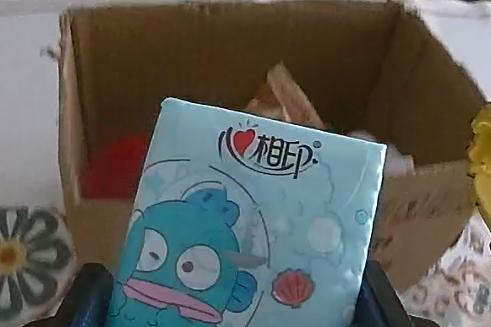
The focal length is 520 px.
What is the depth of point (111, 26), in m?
0.305
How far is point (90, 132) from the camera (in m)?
0.363
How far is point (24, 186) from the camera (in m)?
0.386
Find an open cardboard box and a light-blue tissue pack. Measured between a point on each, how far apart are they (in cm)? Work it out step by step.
Open cardboard box: pixel (402, 66), depth ≈ 35.5 cm
Light-blue tissue pack: pixel (238, 272), depth ≈ 10.2 cm
Offset in the image plane ≈ 14.6 cm
Depth offset = 35.5 - 10.2 = 25.3 cm
Straight-line distance = √(offset in the image plane² + depth offset²) = √(14.6² + 25.3²) = 29.2 cm
